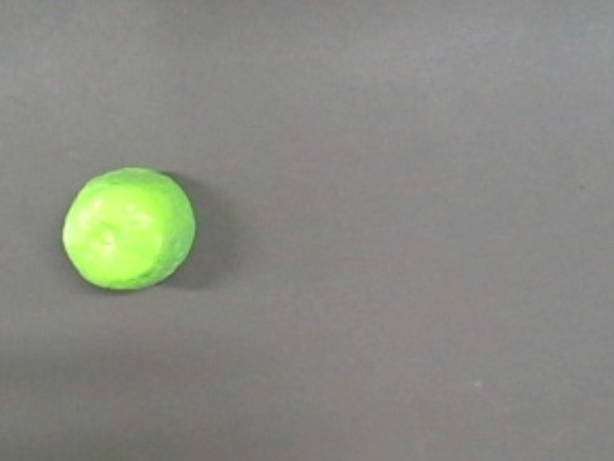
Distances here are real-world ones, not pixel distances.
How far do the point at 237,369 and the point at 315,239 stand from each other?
103 mm

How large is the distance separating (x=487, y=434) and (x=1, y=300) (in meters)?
0.34

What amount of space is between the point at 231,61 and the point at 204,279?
0.461 ft

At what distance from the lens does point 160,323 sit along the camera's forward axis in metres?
0.54

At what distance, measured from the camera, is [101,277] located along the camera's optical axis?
47.6cm

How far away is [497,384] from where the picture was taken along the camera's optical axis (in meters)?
0.55

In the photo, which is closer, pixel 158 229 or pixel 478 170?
pixel 158 229

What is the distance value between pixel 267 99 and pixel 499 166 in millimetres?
154

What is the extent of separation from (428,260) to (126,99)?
22.1cm

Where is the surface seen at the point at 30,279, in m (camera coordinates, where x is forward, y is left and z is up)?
(0.541, 0.187, -0.033)

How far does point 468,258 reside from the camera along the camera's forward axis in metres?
0.54

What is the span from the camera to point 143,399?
549 mm

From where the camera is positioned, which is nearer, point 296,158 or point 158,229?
point 158,229

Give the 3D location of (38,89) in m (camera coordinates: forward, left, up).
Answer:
(0.527, 0.172, 0.090)

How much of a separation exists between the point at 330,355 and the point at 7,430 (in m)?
0.23

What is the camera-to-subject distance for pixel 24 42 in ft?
1.72

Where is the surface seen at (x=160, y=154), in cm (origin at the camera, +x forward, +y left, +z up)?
(53.1, 9.5, 4.9)

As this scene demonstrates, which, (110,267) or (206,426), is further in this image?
(206,426)

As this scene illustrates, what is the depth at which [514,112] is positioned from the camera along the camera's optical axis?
526 mm

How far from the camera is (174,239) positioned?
0.49 meters

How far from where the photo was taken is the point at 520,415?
548 mm
